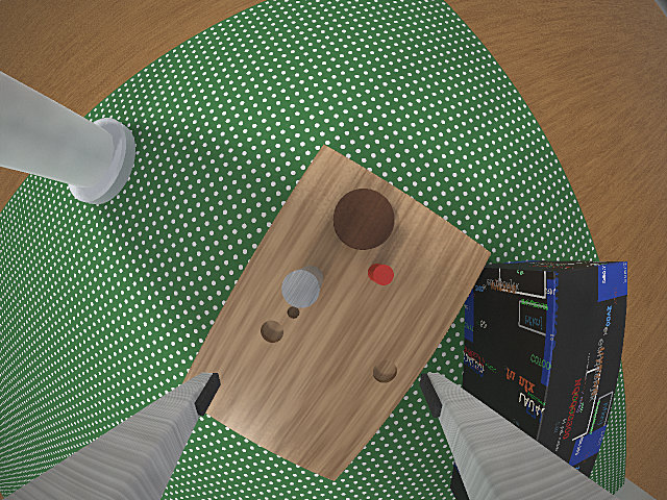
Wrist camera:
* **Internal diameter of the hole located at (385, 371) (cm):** 1.7
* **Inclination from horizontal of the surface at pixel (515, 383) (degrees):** 90
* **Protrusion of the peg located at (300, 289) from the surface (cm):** 6.5
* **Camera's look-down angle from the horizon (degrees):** 89
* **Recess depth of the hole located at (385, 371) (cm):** 0.5
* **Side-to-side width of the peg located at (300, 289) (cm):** 1.7
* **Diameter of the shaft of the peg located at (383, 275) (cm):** 1.2
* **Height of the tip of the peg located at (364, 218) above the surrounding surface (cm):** 1.1
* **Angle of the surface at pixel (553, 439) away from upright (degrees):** 90
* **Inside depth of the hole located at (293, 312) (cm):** 0.6
